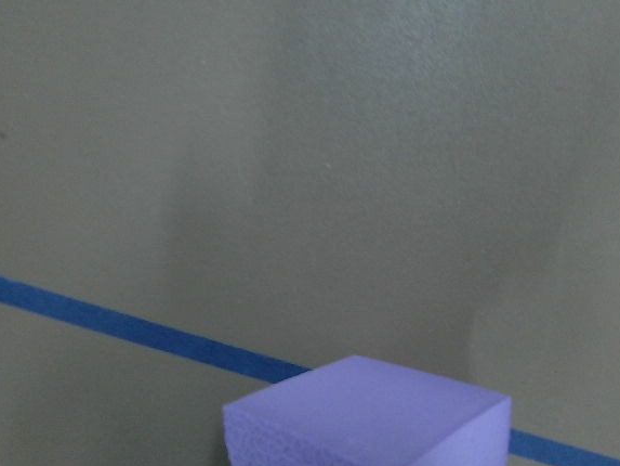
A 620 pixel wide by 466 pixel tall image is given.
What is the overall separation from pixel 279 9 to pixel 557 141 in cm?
13.5

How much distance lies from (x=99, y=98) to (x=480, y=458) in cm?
20.5

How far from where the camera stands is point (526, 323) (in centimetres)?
21.9

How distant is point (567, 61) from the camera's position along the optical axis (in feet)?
0.70

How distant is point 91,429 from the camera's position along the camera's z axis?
0.740ft

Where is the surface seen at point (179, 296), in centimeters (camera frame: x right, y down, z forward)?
(-5.8, 2.8, 22.2)

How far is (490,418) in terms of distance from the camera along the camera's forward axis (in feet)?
0.50

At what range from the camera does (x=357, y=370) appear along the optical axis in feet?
0.59

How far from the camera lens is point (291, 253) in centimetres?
22.0

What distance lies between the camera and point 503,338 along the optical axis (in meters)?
0.22

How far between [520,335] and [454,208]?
0.06 metres

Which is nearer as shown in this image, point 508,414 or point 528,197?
point 508,414

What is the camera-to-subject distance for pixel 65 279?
0.22 meters

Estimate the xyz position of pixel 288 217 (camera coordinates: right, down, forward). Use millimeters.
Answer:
(-9, -7, 220)

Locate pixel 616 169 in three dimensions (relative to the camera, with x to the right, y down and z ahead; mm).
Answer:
(135, -28, 215)

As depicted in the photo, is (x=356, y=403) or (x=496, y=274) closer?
(x=356, y=403)

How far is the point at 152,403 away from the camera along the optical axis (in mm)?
224

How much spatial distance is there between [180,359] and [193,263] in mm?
43

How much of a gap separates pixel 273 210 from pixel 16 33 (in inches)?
5.35

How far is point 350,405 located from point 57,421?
14.7 centimetres

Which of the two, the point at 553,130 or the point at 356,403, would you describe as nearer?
the point at 356,403
